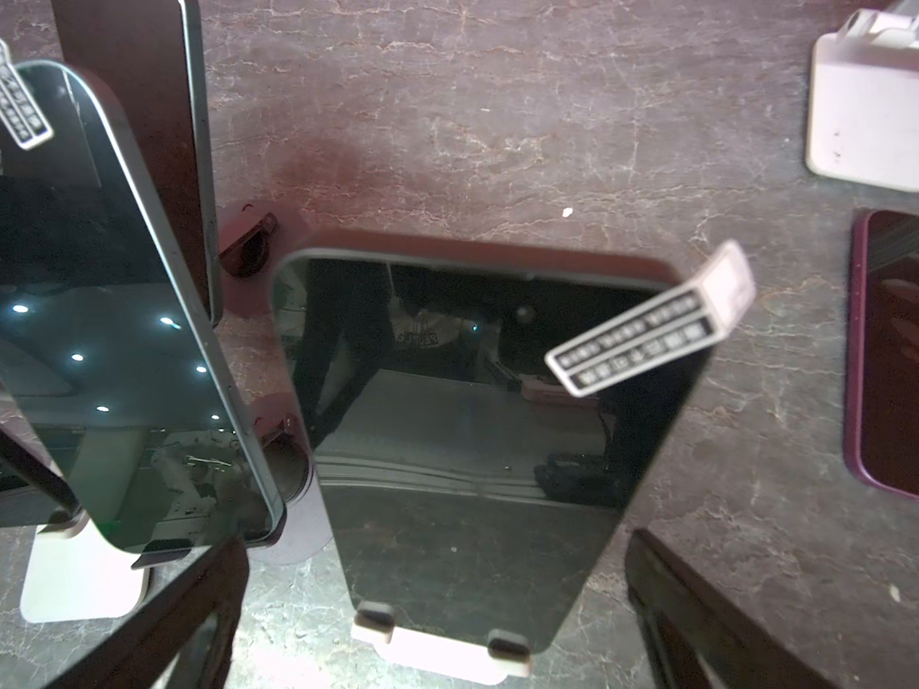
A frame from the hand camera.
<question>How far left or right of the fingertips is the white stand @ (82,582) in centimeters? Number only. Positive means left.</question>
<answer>18.1</answer>
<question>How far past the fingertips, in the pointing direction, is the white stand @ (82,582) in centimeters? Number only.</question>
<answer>6.7</answer>
